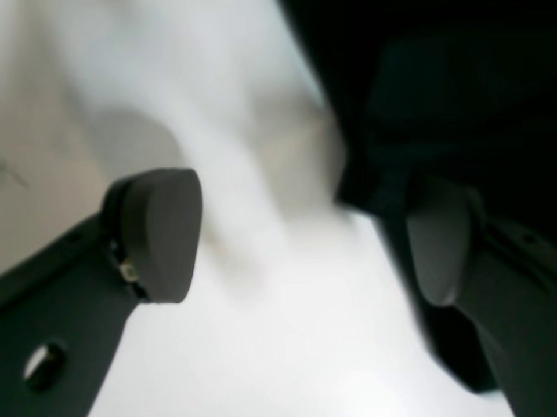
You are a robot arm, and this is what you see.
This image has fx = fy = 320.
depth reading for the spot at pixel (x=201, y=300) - 15.1 cm
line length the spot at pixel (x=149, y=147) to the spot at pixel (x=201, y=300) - 7.5 cm
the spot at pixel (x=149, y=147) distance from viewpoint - 15.1 cm
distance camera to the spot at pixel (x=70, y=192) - 14.9 cm
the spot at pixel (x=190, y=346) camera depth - 15.1 cm
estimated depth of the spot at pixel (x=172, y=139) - 15.1 cm
